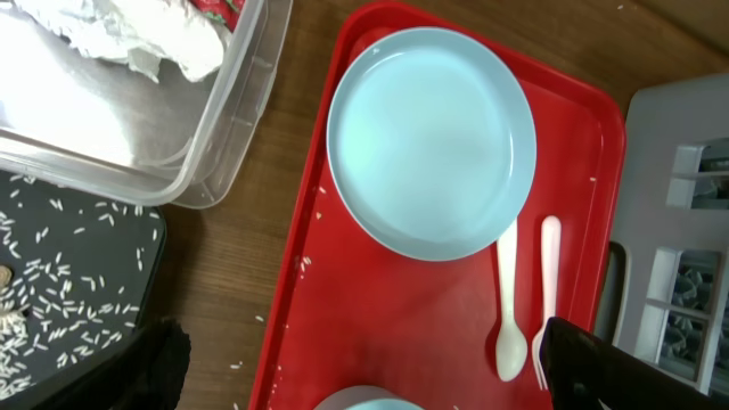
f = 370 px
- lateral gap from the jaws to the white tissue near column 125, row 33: Left: 140 mm.
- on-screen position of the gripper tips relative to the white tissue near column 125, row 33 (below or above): Below.
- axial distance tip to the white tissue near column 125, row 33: 166 mm.
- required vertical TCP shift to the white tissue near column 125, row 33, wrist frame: Up: 69 mm.
